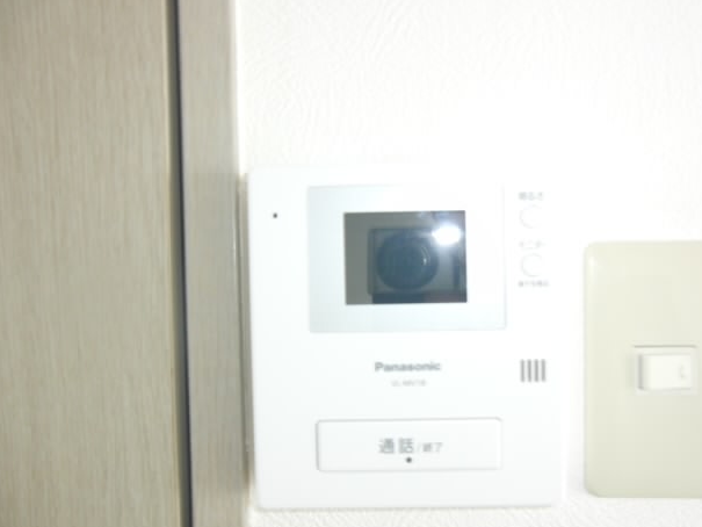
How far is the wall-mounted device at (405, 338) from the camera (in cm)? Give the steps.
Edges: (407, 166), (407, 507)
Real span ≈ 15.1 cm
Apparent span = 507 - 166 = 341 px
Focal length ≈ 560 px
Depth = focal length × real span / apparent span = 560 × 15.1 / 341 = 24.8 cm
